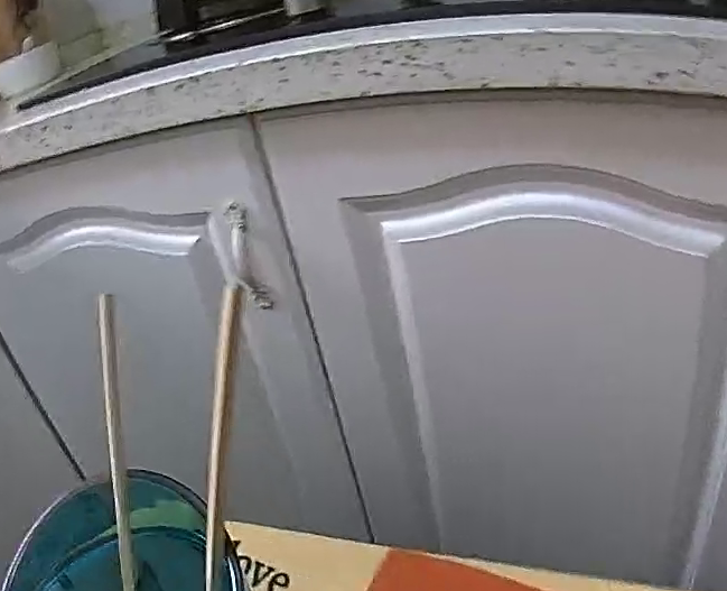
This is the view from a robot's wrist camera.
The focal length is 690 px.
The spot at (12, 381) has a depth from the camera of 83 centimeters.
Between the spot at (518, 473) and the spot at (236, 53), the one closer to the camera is the spot at (236, 53).
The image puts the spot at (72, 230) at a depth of 67 centimeters.
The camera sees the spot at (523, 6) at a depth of 49 centimeters.
